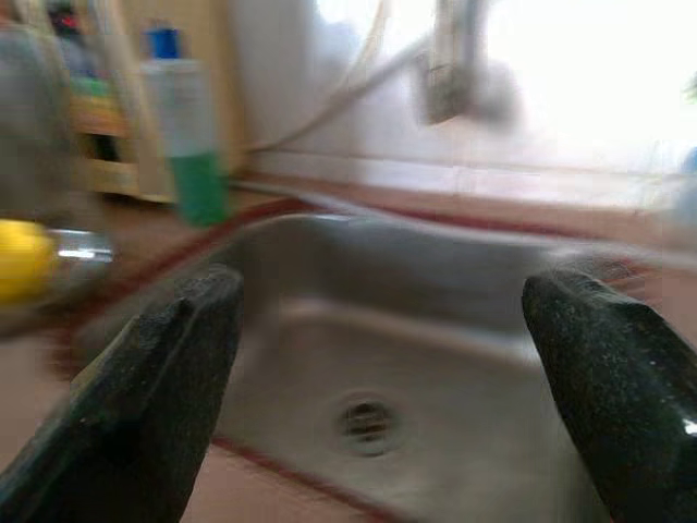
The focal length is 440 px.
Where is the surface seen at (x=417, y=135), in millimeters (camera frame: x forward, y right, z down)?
(507, 84, -139)

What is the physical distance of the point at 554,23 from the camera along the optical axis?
1.334 ft

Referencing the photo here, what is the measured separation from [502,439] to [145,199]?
48.6 cm

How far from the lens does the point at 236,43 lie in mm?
556

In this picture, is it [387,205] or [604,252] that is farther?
[387,205]

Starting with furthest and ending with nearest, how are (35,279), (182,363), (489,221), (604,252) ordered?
(489,221), (604,252), (35,279), (182,363)

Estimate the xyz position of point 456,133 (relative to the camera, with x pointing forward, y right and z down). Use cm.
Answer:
(48.7, 12.4, -13.6)

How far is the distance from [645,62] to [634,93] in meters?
0.026

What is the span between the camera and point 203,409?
0.251 feet

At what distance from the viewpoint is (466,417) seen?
420mm

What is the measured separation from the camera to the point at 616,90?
0.408 m

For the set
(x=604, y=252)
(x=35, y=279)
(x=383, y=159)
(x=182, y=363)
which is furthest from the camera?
(x=383, y=159)

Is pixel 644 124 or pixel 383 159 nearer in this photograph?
pixel 644 124

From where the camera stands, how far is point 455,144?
493mm

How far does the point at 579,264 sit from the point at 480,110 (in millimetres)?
193

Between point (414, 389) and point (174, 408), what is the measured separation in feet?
1.376

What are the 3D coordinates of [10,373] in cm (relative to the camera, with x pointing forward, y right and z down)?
(28.4, -21.8, 7.7)

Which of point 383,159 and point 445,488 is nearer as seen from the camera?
point 445,488

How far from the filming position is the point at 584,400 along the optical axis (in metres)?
0.076

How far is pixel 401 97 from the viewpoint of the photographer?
19.53 inches

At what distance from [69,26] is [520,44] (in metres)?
0.446

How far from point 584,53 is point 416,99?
167 mm

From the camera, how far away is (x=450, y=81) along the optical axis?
17.12 inches
